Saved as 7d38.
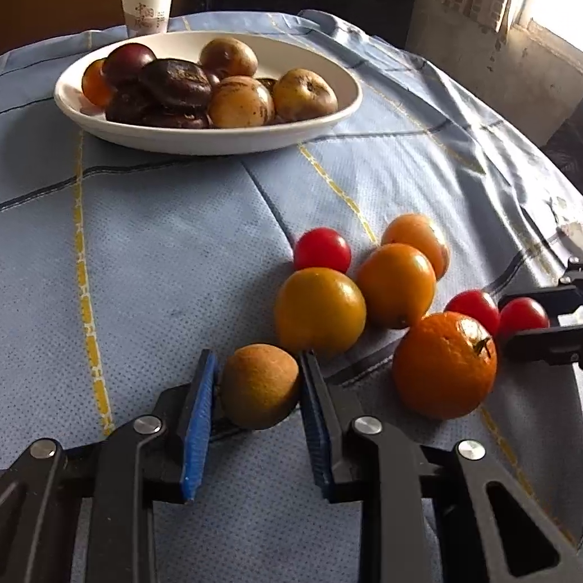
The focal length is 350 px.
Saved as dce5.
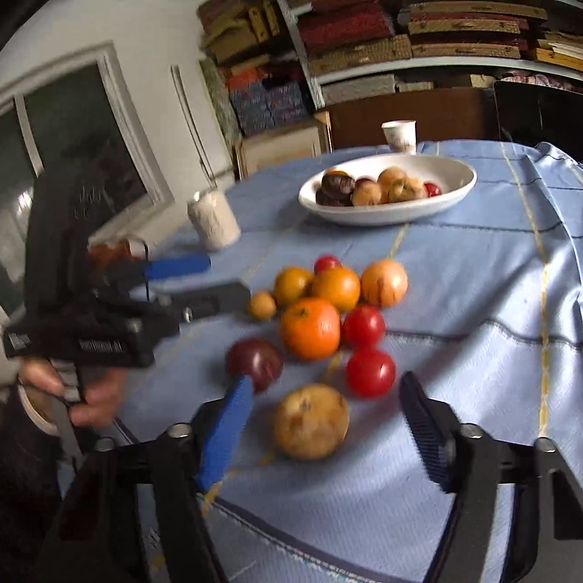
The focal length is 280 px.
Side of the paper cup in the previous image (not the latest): left.
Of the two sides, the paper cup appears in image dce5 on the right.
